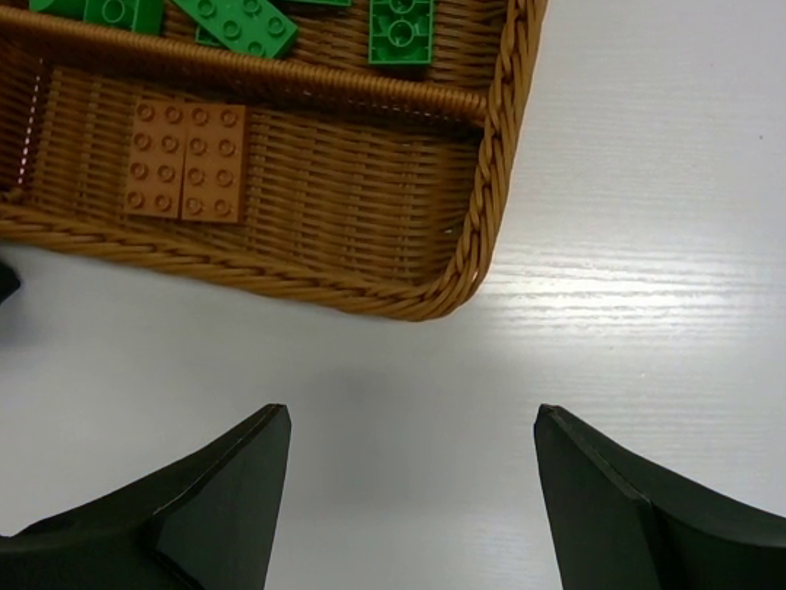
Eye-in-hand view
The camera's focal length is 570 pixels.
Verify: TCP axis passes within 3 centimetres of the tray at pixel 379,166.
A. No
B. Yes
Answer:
A
